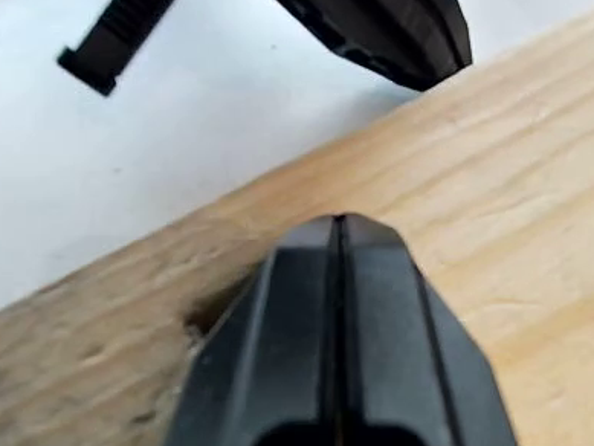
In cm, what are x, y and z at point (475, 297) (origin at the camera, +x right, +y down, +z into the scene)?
(3.7, 1.5, 9.4)

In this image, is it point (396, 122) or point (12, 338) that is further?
point (396, 122)

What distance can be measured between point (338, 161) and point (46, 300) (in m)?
0.066

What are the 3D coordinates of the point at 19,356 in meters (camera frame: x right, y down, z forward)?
(-0.049, 0.024, 0.087)

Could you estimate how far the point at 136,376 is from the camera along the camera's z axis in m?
0.085

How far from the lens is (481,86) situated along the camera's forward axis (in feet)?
0.381

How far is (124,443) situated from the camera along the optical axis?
8.0cm

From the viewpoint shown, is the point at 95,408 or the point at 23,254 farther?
the point at 23,254

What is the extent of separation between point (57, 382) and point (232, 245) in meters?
0.039

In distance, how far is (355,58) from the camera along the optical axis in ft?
0.426

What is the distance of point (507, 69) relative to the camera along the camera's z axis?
0.118 m

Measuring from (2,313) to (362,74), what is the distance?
11.3cm

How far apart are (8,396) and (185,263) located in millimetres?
36

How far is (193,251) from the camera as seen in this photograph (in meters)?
0.097

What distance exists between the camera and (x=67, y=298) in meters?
0.091

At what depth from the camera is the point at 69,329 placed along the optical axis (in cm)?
8.8

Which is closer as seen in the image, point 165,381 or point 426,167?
point 165,381

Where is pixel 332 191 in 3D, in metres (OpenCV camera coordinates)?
(0.008, -0.007, 0.105)

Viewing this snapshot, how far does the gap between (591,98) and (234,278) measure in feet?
0.327

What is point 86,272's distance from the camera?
9.3 cm
